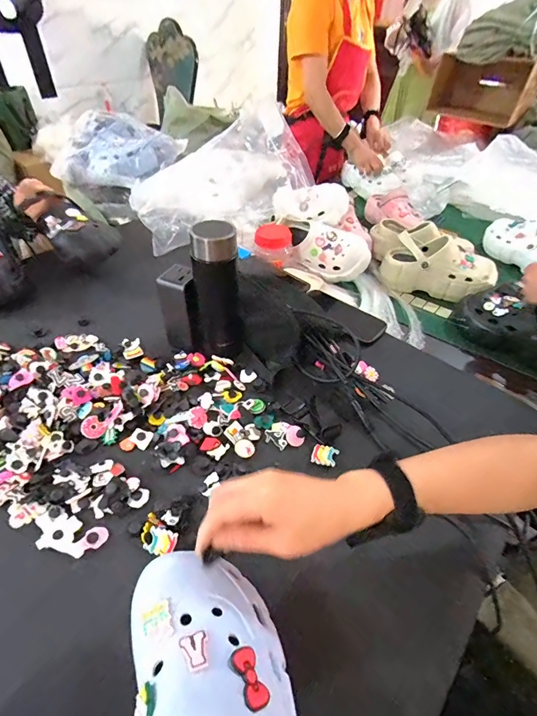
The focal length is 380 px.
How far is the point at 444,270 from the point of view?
88.9 centimetres

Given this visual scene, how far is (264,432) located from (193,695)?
0.940 ft

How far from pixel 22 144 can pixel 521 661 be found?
288.4cm

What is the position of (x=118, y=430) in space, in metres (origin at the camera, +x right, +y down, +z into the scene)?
(-0.196, 0.095, 0.491)

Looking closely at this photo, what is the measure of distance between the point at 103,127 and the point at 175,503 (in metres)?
1.074

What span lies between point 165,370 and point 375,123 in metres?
1.389

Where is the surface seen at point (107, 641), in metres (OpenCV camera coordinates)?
(-0.146, 0.256, 0.339)

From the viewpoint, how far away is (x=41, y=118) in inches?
85.99

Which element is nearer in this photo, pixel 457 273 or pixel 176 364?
pixel 176 364

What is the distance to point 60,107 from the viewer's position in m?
2.230

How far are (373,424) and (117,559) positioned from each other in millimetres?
345

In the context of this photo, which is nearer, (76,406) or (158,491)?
(158,491)

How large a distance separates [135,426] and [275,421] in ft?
0.609

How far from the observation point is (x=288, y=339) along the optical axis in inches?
22.38

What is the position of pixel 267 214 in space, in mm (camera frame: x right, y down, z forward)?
(-3, -371, 972)

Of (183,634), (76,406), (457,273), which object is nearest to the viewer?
(183,634)

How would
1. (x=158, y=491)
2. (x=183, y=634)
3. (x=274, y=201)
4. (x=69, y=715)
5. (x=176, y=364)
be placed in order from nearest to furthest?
(x=183, y=634)
(x=69, y=715)
(x=158, y=491)
(x=176, y=364)
(x=274, y=201)

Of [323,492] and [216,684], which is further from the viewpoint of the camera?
[323,492]

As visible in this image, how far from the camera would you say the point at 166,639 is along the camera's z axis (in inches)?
10.52

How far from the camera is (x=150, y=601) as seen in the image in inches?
11.35

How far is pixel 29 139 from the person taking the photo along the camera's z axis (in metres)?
2.151

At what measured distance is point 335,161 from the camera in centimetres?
144.5

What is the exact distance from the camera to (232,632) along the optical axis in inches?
10.99
